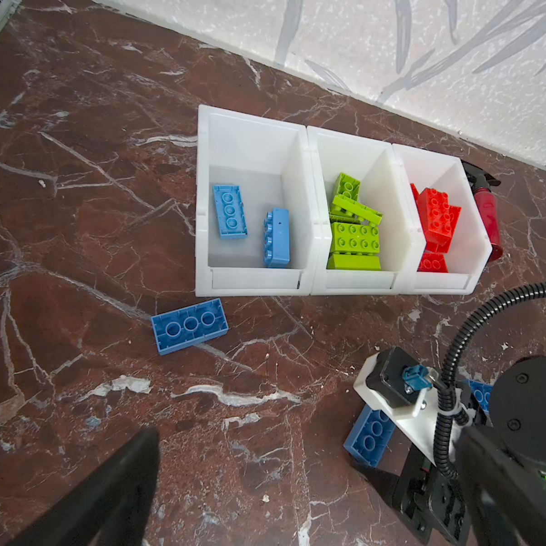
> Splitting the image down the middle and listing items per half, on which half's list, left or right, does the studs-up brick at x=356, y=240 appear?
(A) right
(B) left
A
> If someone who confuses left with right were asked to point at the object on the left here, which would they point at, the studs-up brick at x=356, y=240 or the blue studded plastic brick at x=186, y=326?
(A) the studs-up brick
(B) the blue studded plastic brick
A
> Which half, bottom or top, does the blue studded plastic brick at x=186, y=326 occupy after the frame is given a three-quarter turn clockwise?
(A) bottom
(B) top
A
